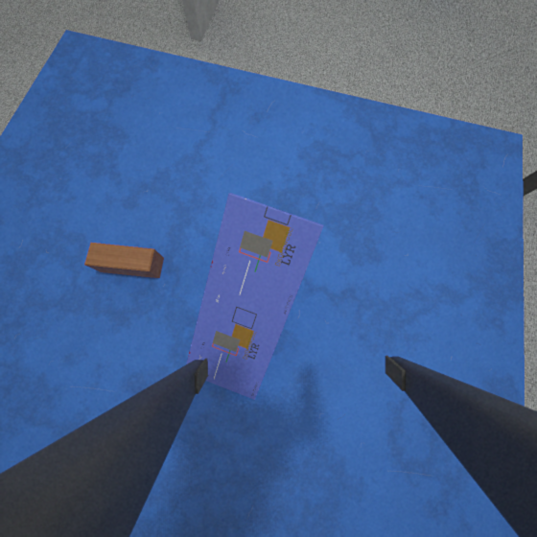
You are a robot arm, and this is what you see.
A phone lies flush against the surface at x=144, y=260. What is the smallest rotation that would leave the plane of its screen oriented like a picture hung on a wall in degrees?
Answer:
89
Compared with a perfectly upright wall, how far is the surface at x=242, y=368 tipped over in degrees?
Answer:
53
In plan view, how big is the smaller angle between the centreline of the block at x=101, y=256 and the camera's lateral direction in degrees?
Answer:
5
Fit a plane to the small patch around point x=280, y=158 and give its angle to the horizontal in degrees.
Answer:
0
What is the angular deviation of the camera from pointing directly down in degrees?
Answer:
15
